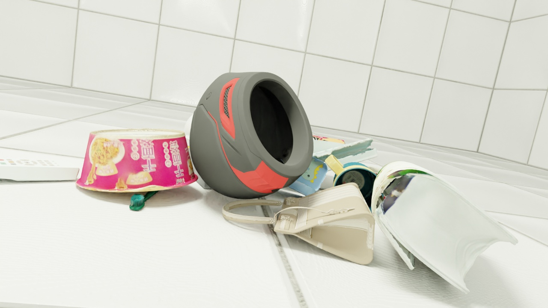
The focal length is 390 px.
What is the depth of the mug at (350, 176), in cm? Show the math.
Endpoints: (325, 160), (372, 190)
Real span ≈ 10.0 cm
Span in pixels = √((372 - 325)² + (190 - 160)²) = 56 px
Depth = focal length × real span / span in pixels = 390 × 10.0 / 56 = 69.6 cm
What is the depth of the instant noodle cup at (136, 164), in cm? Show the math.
Endpoints: (76, 181), (196, 180)
Real span ≈ 18.4 cm
Span in pixels = √((196 - 76)² + (181 - 180)²) = 120 px
Depth = focal length × real span / span in pixels = 390 × 18.4 / 120 = 59.8 cm
